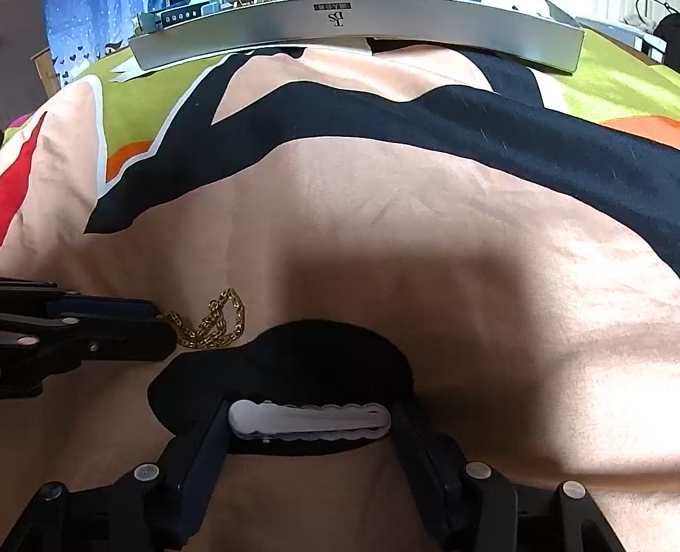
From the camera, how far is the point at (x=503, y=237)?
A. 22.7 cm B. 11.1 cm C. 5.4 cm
B
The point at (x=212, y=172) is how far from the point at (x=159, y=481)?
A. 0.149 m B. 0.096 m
A
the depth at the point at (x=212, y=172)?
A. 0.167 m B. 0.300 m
A
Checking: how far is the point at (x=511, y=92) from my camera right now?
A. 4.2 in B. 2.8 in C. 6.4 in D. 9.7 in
C
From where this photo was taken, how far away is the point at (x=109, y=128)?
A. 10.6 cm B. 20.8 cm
B
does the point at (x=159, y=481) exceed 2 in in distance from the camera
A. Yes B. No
A
